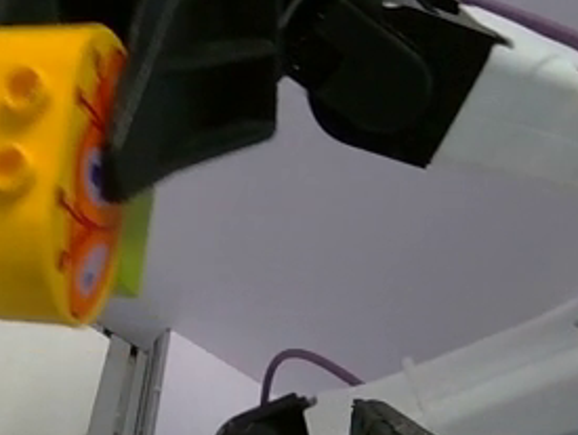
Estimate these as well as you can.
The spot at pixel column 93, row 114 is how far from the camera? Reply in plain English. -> The camera sees the spot at pixel column 93, row 114 at a depth of 16.9 cm.
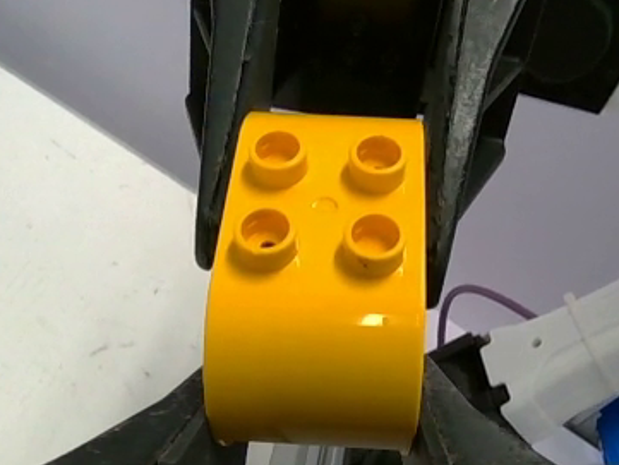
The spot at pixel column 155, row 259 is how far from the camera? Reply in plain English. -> The camera sees the spot at pixel column 155, row 259 at a depth of 56.0 cm.
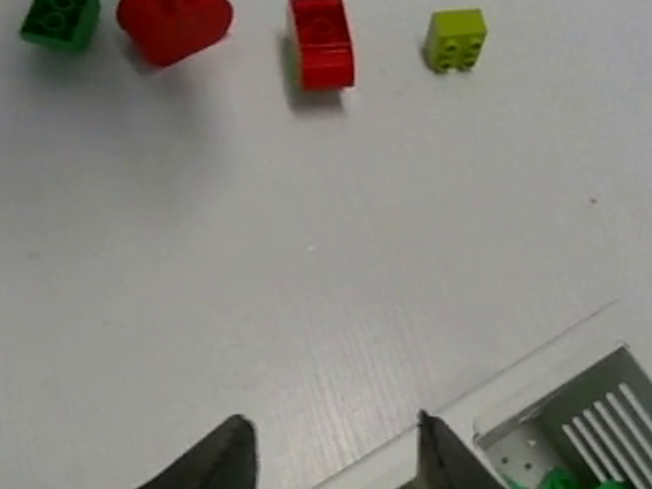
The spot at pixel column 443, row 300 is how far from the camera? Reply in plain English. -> The camera sees the spot at pixel column 443, row 300 at a depth of 44.9 cm.
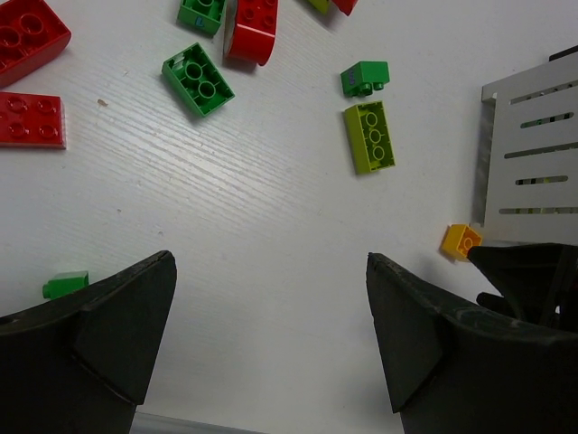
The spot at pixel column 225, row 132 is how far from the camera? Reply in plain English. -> The camera sees the spot at pixel column 225, row 132 at a depth of 29.7 cm.
